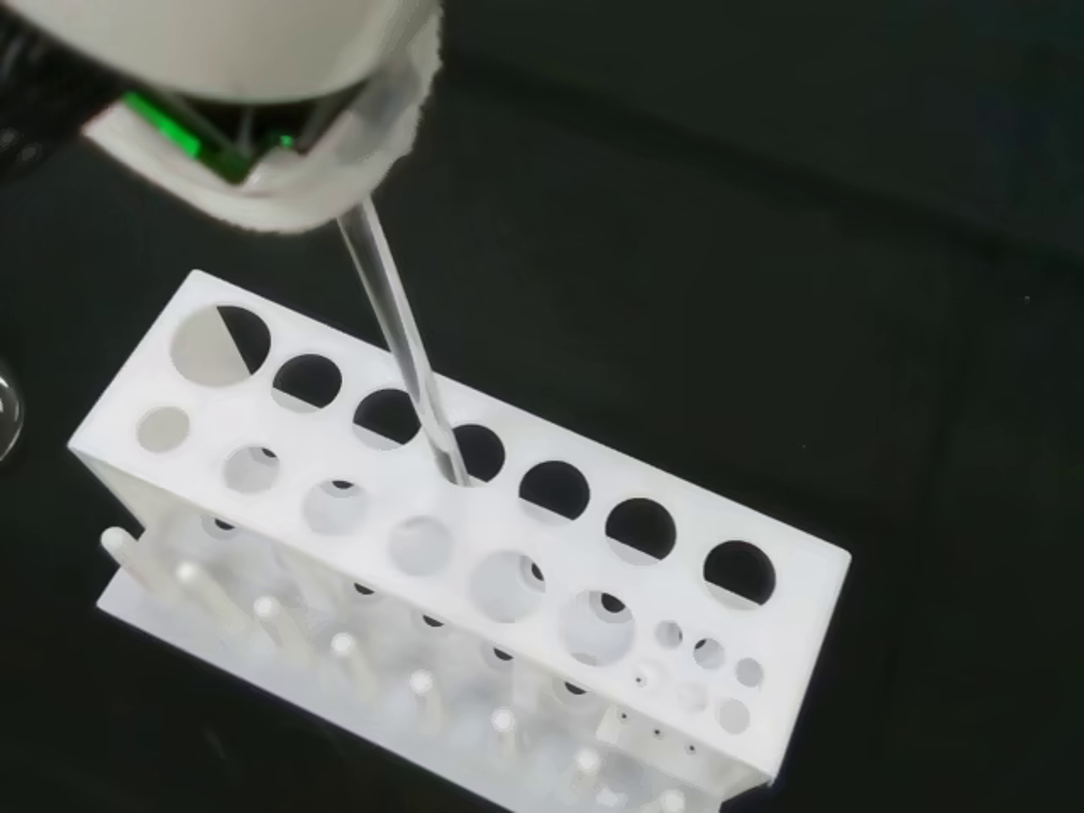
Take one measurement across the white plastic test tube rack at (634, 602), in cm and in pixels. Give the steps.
True size ≈ 23.0 cm
Opposite edges: (83, 423), (792, 729)
Apparent size = sqrt((792 - 83)^2 + (729 - 423)^2) = 772 px
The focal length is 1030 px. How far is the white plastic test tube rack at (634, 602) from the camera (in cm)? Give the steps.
Depth = focal length * true size / apparent size = 1030 * 23.0 / 772 = 30.7 cm
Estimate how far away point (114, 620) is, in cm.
38.3
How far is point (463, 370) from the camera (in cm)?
43.2
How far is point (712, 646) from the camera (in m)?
0.31
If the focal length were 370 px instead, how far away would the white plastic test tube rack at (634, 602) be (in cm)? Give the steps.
Depth = focal length * true size / apparent size = 370 * 23.0 / 772 = 11.0 cm
